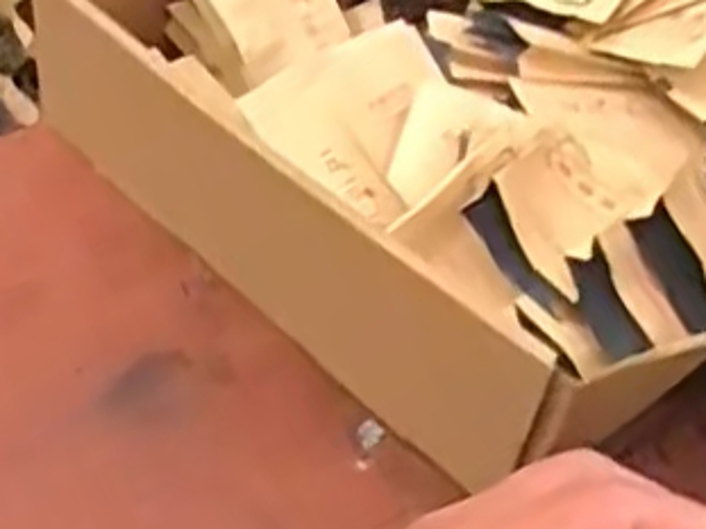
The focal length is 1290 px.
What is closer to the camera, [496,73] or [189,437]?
[189,437]

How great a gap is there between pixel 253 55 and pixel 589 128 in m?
0.142

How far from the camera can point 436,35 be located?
56.3 cm

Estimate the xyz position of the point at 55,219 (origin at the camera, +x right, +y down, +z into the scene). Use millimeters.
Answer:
(-121, -19, 519)

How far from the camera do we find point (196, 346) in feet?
1.589

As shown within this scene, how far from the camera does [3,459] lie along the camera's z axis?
0.449m

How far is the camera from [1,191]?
52.9cm

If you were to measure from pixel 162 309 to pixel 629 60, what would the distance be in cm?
22.3

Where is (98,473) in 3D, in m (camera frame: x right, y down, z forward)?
(-0.090, 0.074, 0.452)

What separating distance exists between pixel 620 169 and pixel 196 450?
7.91 inches

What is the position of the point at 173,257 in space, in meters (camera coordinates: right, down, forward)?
(-0.072, -0.003, 0.511)

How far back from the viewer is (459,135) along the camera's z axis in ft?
1.631

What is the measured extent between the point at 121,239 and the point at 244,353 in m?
0.076

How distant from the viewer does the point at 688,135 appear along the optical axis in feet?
1.783

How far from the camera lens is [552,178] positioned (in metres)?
0.475

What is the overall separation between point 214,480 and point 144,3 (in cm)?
21.6

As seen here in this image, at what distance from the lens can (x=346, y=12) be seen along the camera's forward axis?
584 millimetres

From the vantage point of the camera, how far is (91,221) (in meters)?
0.520

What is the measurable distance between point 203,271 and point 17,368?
0.081m

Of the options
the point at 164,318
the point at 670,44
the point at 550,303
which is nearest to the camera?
the point at 550,303

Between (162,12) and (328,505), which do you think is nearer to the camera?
(328,505)

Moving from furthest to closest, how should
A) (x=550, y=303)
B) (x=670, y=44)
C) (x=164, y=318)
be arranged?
(x=670, y=44) → (x=164, y=318) → (x=550, y=303)
